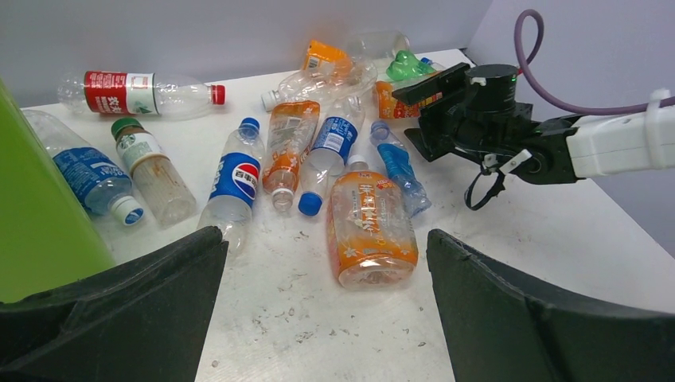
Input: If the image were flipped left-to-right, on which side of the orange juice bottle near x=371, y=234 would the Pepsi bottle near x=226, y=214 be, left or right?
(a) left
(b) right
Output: b
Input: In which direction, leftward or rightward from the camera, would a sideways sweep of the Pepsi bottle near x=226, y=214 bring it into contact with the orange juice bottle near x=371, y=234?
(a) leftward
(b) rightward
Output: b
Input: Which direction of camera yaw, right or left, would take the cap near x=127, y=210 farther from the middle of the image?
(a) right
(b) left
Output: a
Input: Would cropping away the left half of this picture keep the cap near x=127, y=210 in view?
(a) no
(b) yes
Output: a
